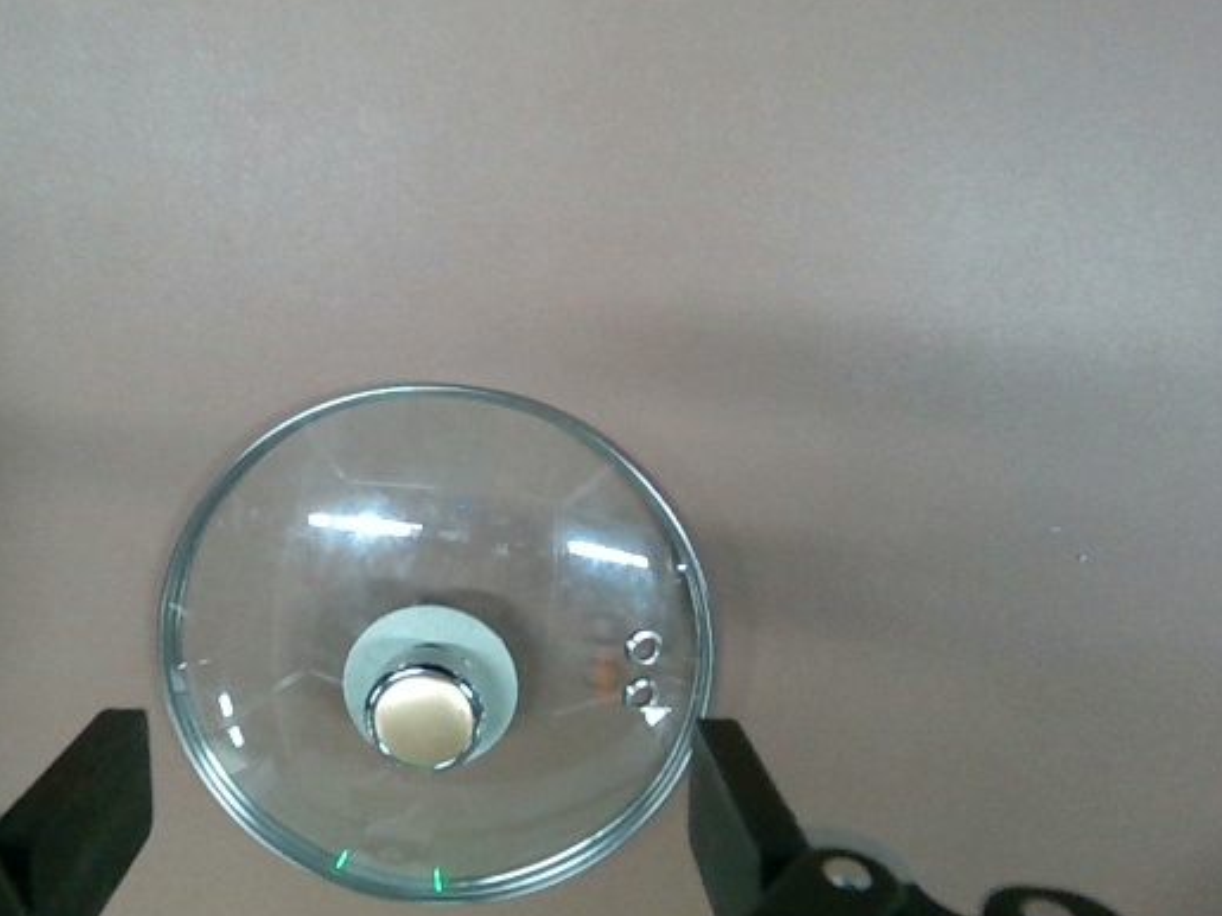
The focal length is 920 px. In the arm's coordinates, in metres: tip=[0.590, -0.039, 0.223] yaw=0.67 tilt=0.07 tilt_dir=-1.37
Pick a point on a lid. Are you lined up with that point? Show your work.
Lid: at (283, 577)
Where the gripper would land: (473, 487)
Gap right in the picture ≈ -0.083 m
Gap up in the picture ≈ -0.039 m
Picture right, in the arm's axes = (cos(yaw), sin(yaw)) = (cos(0.67), sin(0.67)) = (0.784, 0.621)
Picture up, in the arm's axes = (-sin(yaw), cos(yaw)) = (-0.621, 0.784)
Move = gap right × picture right + gap up × picture up = -0.083 × (0.784, 0.621) + (-0.039) × (-0.621, 0.784) = (-0.041, -0.082) m
Goal = tip + move = (0.590, -0.039) + (-0.041, -0.082) = (0.549, -0.121) m
Length of the move = √((-0.041)² + (-0.082)²) = 0.092 m
Lined up (within 0.02 m)? 0.092 ≥ 0.02, so no
